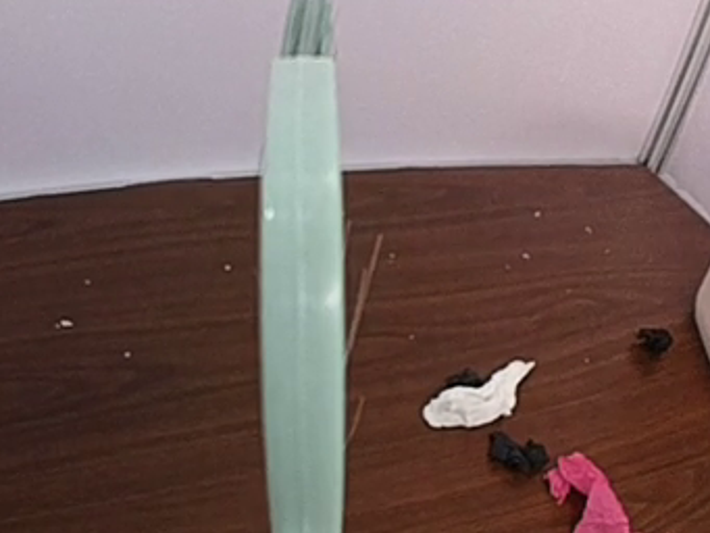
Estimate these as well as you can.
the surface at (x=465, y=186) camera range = 73.8 cm
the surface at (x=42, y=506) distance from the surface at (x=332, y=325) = 34.3 cm
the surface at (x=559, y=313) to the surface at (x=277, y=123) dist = 53.5 cm
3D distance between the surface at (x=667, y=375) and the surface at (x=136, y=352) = 42.7 cm
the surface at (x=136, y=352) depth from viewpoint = 45.9 cm
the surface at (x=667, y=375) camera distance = 55.3 cm
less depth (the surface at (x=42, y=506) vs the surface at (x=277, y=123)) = the surface at (x=277, y=123)
